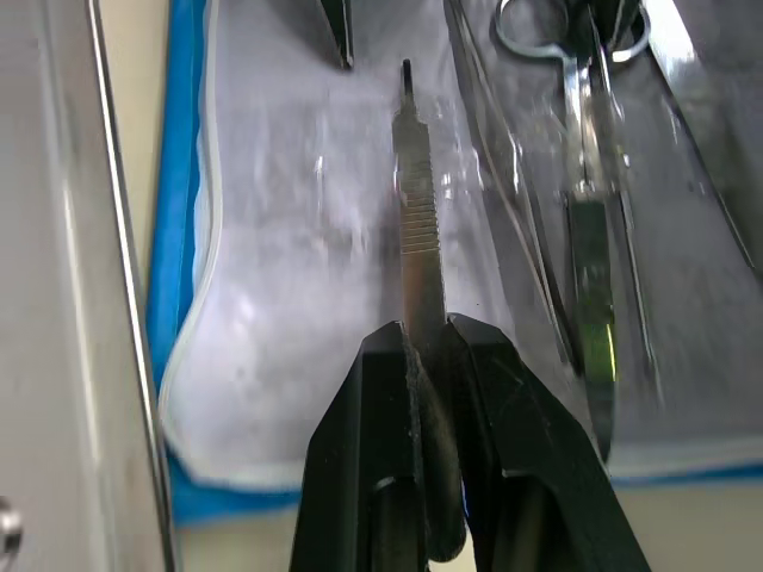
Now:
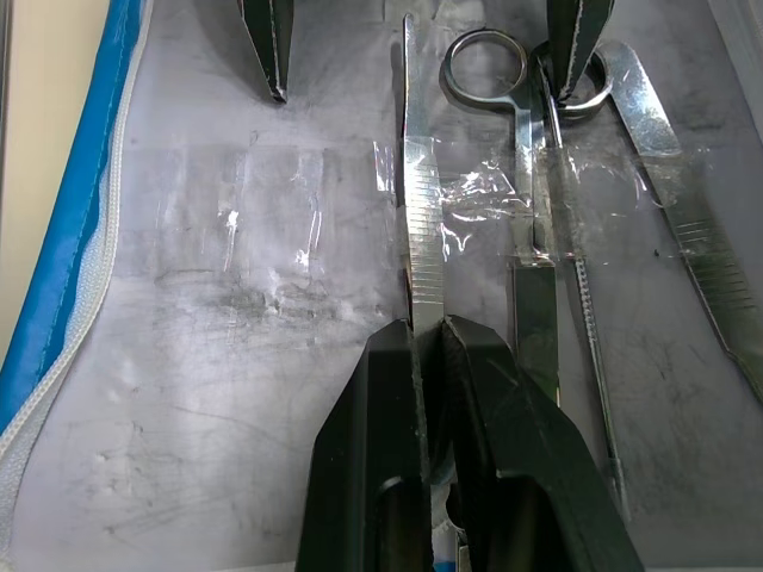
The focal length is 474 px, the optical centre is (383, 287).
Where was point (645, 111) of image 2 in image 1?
[679, 55]
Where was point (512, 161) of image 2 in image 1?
[562, 106]
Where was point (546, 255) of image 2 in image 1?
[596, 189]
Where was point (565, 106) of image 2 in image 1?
[612, 53]
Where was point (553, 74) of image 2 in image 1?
[598, 23]
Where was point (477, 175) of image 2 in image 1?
[531, 119]
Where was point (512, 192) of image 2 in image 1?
[564, 132]
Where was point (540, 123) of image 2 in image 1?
[585, 70]
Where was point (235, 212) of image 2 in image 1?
[320, 159]
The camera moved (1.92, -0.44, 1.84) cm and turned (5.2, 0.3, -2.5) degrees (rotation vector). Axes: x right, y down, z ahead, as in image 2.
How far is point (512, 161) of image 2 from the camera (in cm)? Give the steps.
In image 1: (562, 106)
Lens distortion: small
Without the rotation = (562, 106) rotated by (-5.2, -0.3, 2.5) degrees = (561, 162)
Shift in x = 561 − 512 = 49 px
Pixels from centre = 561 − 383 = 178 px
Depth = (focal length × move right − pixels from centre × move ahead) / shift = (474 × 1.92 − 178 × 1.84) / 49 = (910.08 − 327.52) / 49 = 582.56 / 49 = 11.9 cm
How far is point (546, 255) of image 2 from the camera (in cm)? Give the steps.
In image 1: (596, 189)
Lens distortion: small
Without the rotation = (596, 189) rotated by (-5.2, -0.3, 2.5) degrees = (593, 242)
Shift in x = 593 − 546 = 47 px
Pixels from centre = 593 − 383 = 210 px
Depth = (focal length × move right − pixels from centre × move ahead) / shift = (474 × 1.92 − 210 × 1.84) / 47 = (910.08 − 386.4) / 47 = 523.68 / 47 = 11.1 cm
